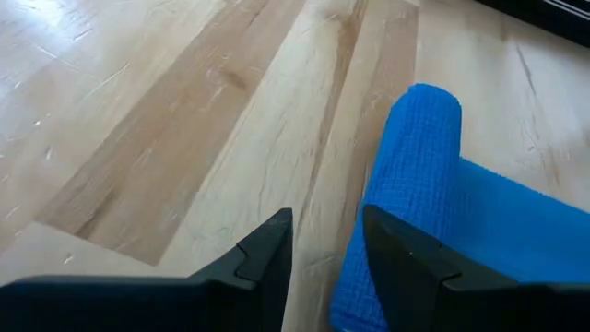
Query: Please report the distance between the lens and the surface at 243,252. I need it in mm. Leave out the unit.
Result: 70
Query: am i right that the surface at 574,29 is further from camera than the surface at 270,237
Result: Yes
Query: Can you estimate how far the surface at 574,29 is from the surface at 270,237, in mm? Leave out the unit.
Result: 286
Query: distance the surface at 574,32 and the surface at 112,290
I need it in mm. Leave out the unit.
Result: 320
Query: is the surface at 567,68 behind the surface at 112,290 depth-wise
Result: Yes
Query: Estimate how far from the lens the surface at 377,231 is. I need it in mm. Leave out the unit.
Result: 89
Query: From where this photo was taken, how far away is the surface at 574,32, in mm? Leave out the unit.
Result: 223
